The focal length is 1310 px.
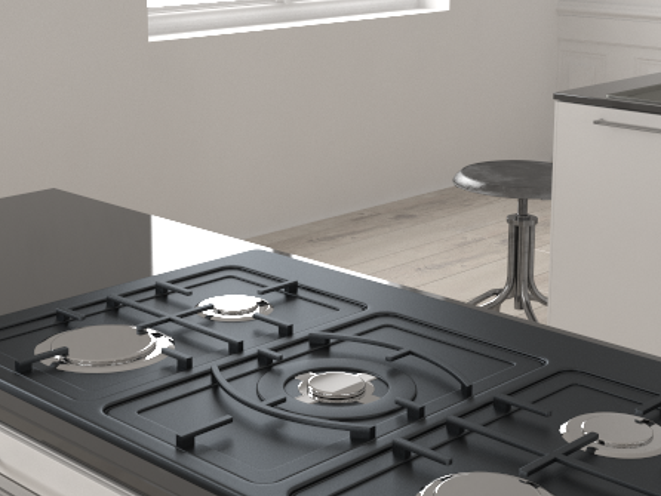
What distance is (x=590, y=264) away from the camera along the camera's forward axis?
3218 millimetres

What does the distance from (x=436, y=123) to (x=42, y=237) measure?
4273mm

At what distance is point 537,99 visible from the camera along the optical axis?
6557 millimetres

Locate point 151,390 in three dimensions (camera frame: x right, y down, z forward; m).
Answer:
(-0.18, 0.14, 1.31)

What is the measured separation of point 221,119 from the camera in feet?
16.5

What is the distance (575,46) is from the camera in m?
6.53

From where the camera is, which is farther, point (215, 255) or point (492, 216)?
point (492, 216)

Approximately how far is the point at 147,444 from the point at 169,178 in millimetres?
3782

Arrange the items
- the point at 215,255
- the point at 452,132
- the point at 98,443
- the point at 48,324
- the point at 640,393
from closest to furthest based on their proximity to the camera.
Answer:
the point at 98,443
the point at 640,393
the point at 48,324
the point at 215,255
the point at 452,132

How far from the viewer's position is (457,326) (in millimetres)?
1498

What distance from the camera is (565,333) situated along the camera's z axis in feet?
4.90

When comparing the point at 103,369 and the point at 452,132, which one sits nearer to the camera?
the point at 103,369

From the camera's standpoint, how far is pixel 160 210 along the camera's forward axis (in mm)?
4910

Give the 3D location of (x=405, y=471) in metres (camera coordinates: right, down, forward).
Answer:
(0.06, 0.19, 1.15)

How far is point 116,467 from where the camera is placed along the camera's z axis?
1158mm

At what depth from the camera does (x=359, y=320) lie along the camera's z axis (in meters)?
1.52

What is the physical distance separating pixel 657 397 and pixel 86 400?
550 mm

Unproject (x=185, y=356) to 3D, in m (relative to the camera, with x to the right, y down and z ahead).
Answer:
(-0.15, 0.11, 1.38)

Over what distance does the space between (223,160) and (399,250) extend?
77cm

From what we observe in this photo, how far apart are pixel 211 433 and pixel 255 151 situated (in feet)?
13.2

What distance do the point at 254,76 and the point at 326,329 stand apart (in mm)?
3730

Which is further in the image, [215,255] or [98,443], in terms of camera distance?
[215,255]

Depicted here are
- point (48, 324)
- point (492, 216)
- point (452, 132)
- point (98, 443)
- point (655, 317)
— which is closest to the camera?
point (98, 443)
